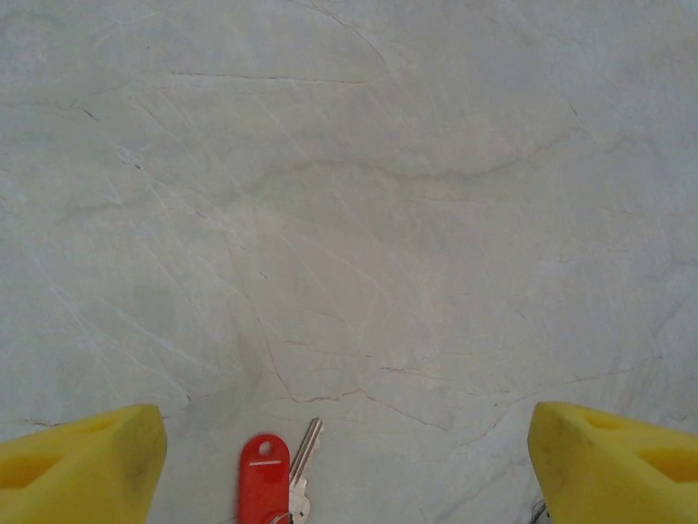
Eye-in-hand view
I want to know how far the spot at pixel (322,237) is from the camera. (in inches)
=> 8.5 in
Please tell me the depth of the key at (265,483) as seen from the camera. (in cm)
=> 18.6 cm
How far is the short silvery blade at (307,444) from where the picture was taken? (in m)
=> 0.201 m
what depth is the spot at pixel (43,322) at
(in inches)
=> 6.4 in
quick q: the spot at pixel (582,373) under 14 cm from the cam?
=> Nope
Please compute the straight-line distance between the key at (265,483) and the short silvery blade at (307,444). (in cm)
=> 2.5 cm
